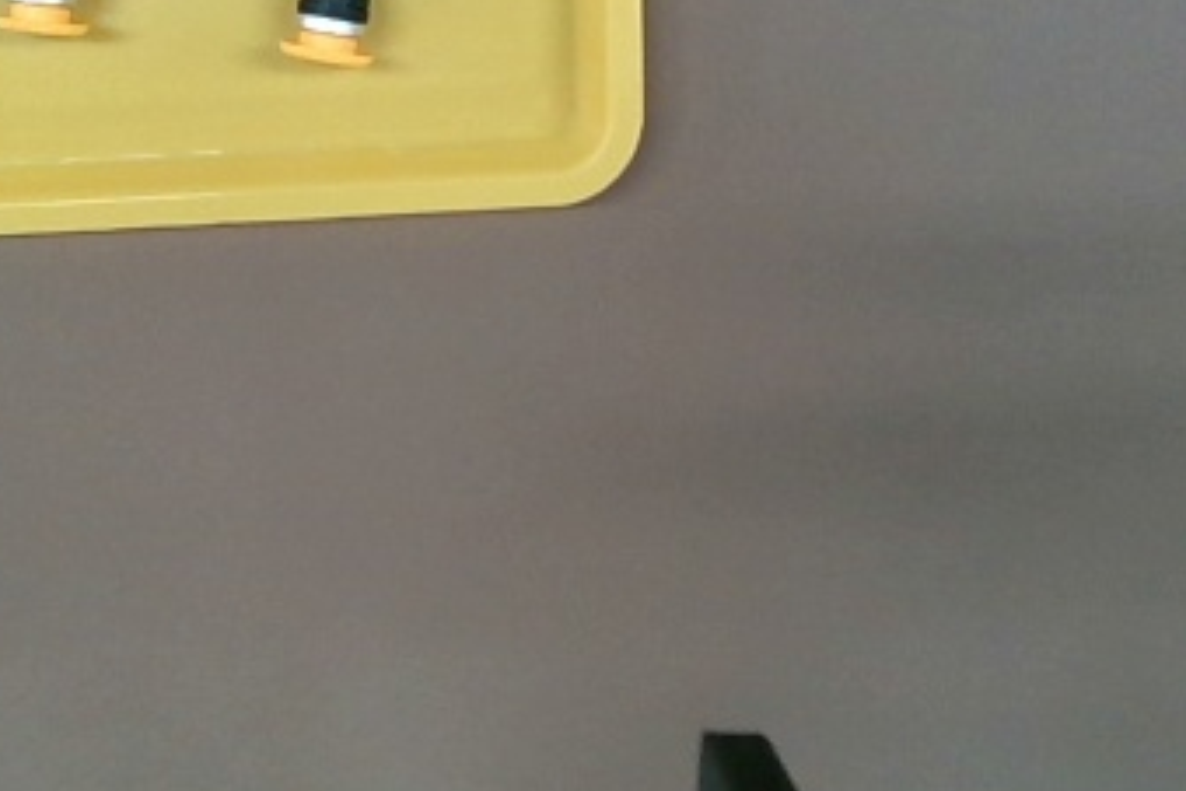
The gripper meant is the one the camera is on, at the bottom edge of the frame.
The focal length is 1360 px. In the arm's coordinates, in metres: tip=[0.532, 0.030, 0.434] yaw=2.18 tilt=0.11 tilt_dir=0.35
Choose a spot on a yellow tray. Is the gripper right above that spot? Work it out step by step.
Yellow tray: at (222, 148)
Going straight down, the gripper lands at: (396, 190)
Error right in the picture ≈ -0.077 m
Error up in the picture ≈ 0.016 m
Picture right, in the arm's axes = (cos(yaw), sin(yaw)) = (cos(2.18), sin(2.18)) = (-0.572, 0.820)
Picture up, in the arm's axes = (-sin(yaw), cos(yaw)) = (-0.820, -0.572)
Move = error right × picture right + error up × picture up = -0.077 × (-0.572, 0.820) + 0.016 × (-0.820, -0.572) = (0.031, -0.072) m
Target = tip + move = (0.532, 0.030) + (0.031, -0.072) = (0.563, -0.042) m
Length of the move = √(0.031² + (-0.072)²) = 0.078 m
Lined up (within 0.02 m)? 0.078 ≥ 0.02, so no
